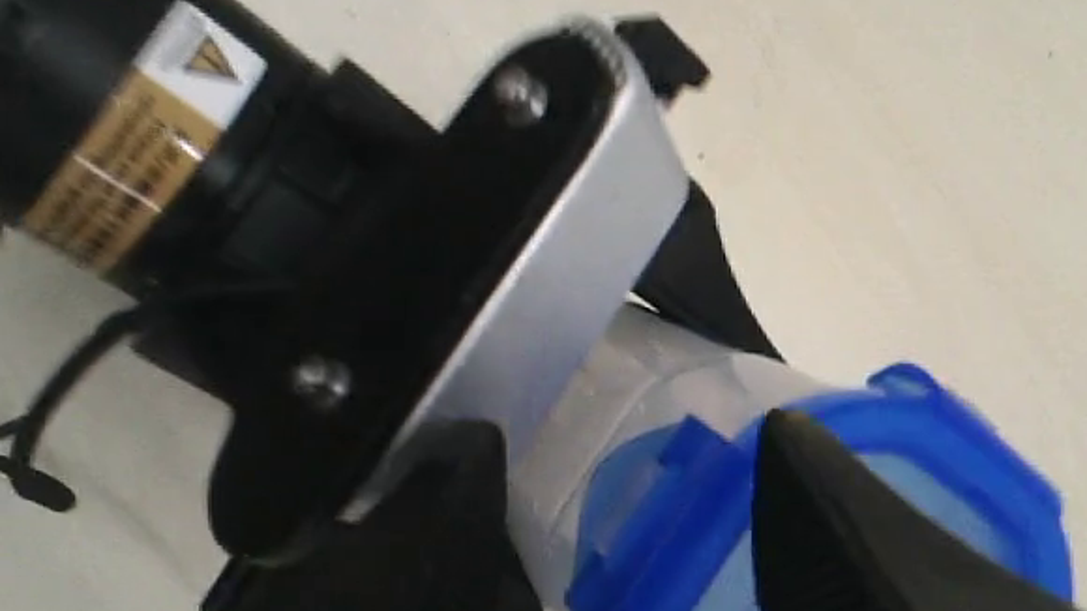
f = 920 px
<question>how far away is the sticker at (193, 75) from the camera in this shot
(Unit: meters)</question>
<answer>0.141</answer>
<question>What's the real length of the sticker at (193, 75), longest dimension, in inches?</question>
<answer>1.7</answer>
